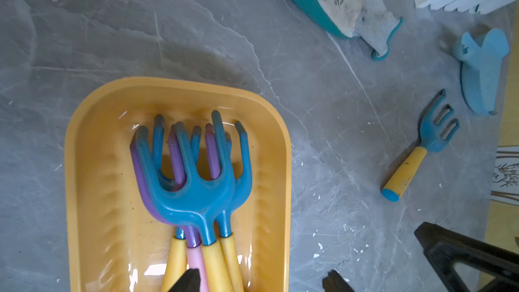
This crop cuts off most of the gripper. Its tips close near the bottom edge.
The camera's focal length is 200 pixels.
How far forward, along the gripper's axis, is the orange box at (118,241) from the tips of the jaws in m?
The fingertips would draw even with the orange box after a forward move of 0.076 metres.
How far apart sideways are the gripper tips and the orange box, and in what direction in m?
The left/right displacement of the orange box relative to the tool tip is 0.133 metres to the left.
